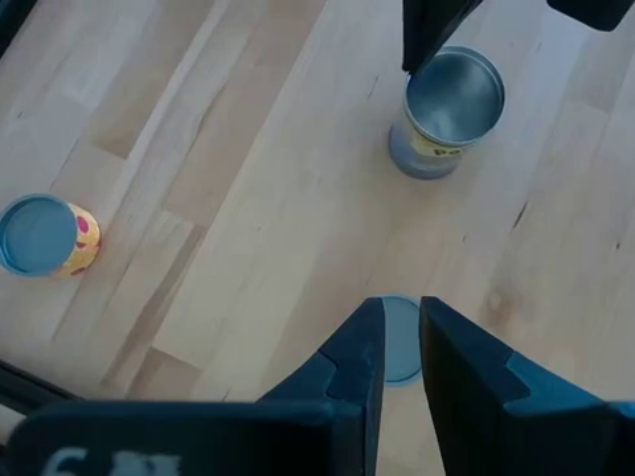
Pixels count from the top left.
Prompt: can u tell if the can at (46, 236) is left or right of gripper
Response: Left

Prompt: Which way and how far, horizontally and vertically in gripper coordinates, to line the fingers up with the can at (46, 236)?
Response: Left 9.9 inches; down 2.1 inches

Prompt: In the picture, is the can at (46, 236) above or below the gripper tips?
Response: Above

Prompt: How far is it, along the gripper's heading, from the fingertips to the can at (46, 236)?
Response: Approximately 8.4 inches

